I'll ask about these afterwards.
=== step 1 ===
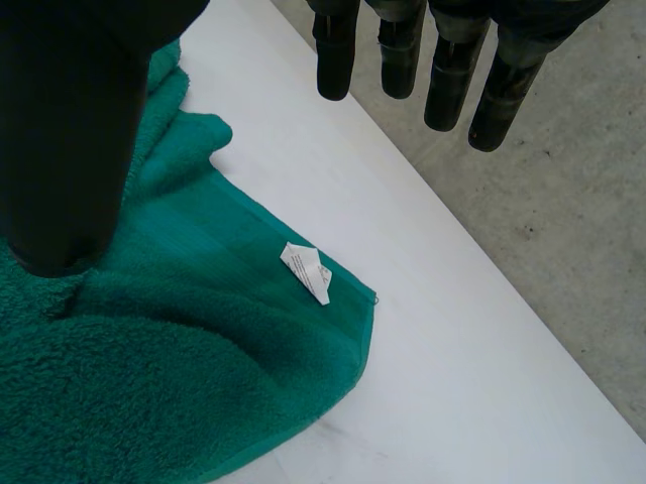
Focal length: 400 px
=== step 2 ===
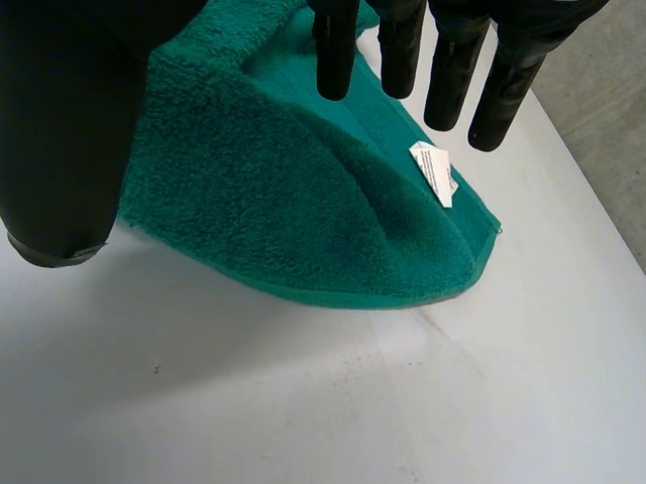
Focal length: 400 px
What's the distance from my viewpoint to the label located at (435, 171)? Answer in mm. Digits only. 283
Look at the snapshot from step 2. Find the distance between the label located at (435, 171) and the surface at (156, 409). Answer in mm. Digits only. 231
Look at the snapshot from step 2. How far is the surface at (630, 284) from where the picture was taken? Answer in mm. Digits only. 476
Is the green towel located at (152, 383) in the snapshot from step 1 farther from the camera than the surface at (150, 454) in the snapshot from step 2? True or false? true
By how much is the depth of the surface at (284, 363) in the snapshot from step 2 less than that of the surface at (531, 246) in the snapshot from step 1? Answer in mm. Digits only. 460
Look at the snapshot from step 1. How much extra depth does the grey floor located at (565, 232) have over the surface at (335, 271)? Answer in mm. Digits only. 247
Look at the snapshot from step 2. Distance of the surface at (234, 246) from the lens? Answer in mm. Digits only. 147
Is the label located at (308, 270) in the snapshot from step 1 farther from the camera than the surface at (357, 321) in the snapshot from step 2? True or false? true
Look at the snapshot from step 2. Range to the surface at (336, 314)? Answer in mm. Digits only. 184
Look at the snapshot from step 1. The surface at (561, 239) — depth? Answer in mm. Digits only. 592
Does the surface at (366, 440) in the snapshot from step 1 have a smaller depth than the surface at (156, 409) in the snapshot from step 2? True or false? false
